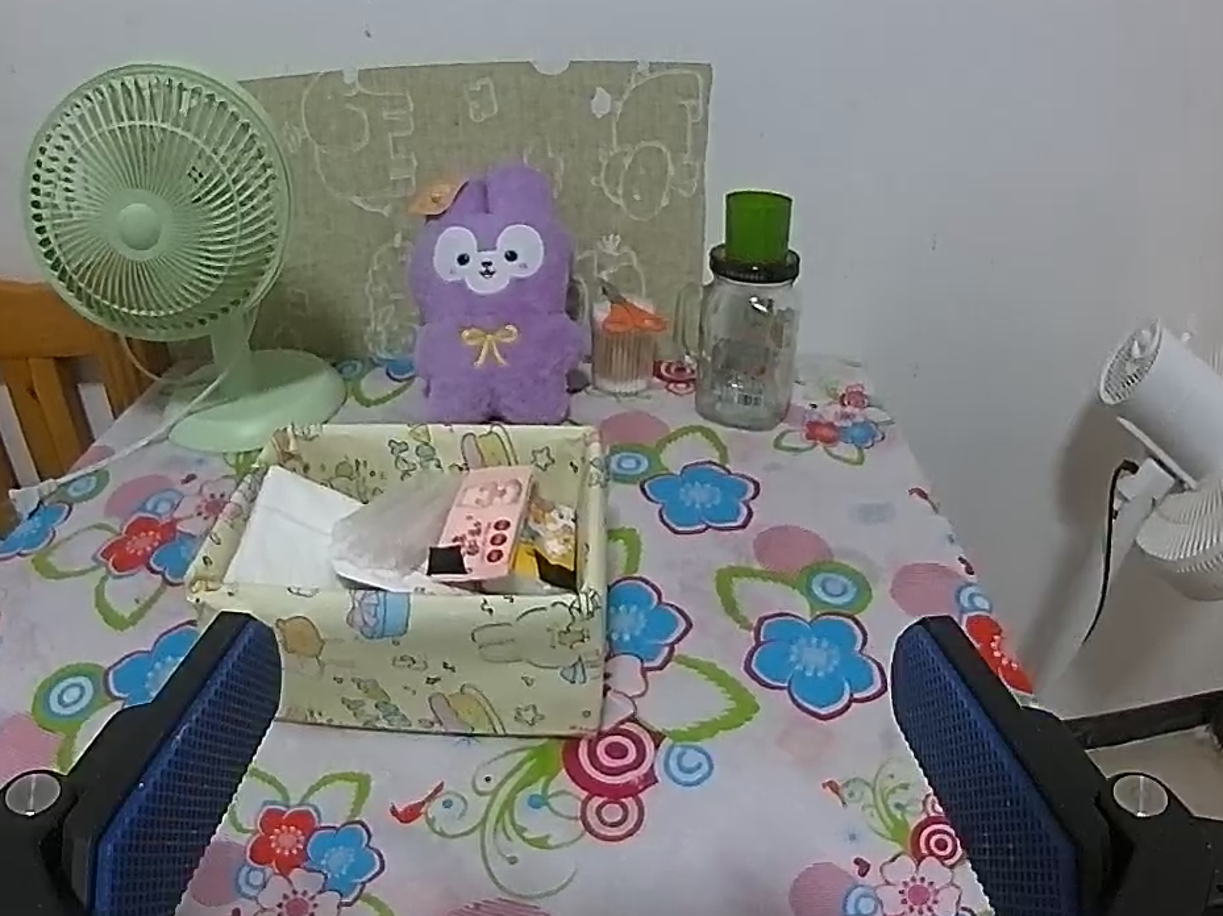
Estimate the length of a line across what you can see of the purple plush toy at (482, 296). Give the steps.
Actual size ≈ 12.9 cm
Opposite edges: (415, 301), (567, 291)
Size in pixels = √((567 - 415)² + (301 - 291)²) = 152 px
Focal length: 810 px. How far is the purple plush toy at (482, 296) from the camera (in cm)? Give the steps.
Depth = focal length × actual size / size in pixels = 810 × 12.9 / 152 = 68.7 cm
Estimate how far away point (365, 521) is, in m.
0.397
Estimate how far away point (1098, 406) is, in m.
0.800
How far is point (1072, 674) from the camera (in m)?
1.038
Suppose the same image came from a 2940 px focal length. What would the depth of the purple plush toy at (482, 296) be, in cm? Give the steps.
Depth = focal length × actual size / size in pixels = 2940 × 12.9 / 152 = 249.5 cm
